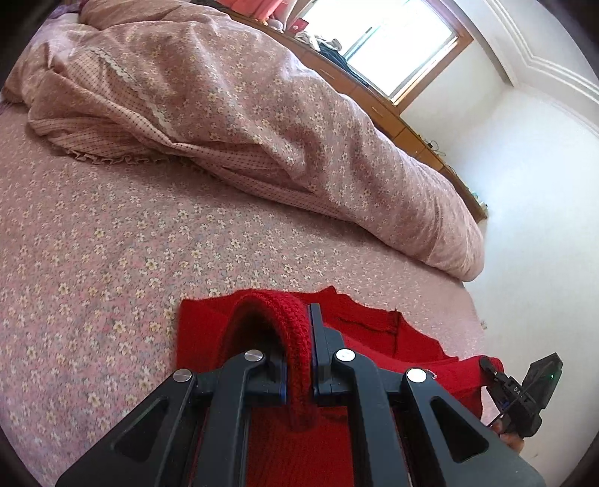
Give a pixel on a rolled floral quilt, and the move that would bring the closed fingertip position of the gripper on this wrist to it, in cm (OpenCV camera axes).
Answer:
(261, 112), offset (-4.4, -19.8, 10.0)

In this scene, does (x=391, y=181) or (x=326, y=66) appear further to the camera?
(x=326, y=66)

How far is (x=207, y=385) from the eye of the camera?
68 mm

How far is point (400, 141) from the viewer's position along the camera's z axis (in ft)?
6.015

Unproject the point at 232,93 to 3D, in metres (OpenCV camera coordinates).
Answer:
(-0.077, -0.184, 0.212)

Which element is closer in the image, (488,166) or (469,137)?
(488,166)

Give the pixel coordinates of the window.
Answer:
[381, 41]

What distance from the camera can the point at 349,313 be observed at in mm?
280

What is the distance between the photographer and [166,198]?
0.223 meters

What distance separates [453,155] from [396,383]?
9.271ft

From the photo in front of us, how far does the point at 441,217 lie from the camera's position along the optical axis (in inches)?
17.63

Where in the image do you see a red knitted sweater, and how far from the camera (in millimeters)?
(374, 330), 293 millimeters

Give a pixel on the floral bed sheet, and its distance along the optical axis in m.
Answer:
(131, 244), 0.174 m

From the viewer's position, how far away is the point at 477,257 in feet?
2.151

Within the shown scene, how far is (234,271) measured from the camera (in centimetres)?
22.9

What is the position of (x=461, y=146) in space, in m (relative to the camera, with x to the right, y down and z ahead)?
(1.837, -1.194, 1.923)

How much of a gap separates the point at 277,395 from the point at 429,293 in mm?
522

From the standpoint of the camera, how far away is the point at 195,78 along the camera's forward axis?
0.593ft

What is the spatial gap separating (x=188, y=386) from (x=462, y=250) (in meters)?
0.733

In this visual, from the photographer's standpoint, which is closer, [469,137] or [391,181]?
[391,181]

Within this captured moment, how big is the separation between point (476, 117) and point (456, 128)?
0.345 m
